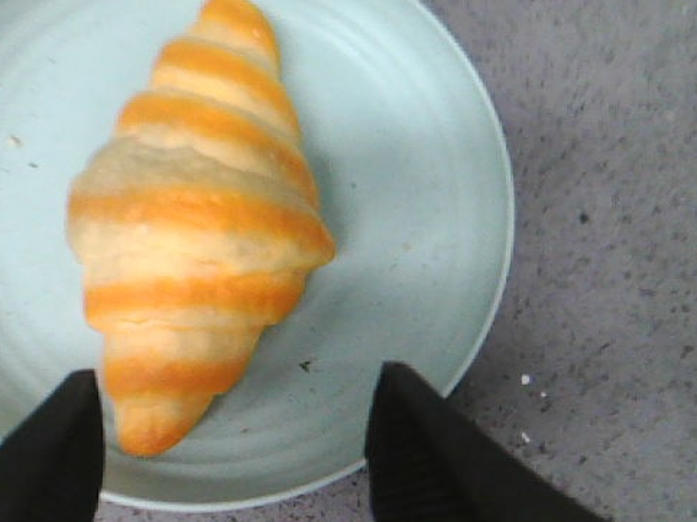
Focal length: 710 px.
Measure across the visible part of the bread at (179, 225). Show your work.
Physical span ~ 8.1 cm
Edges: (76, 255), (316, 187)
Span in the image = sqrt((316 - 76)**2 + (255 - 187)**2) = 249 px
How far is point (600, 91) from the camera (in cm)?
29.6
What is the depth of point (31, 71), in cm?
26.9
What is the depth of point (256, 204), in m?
0.212
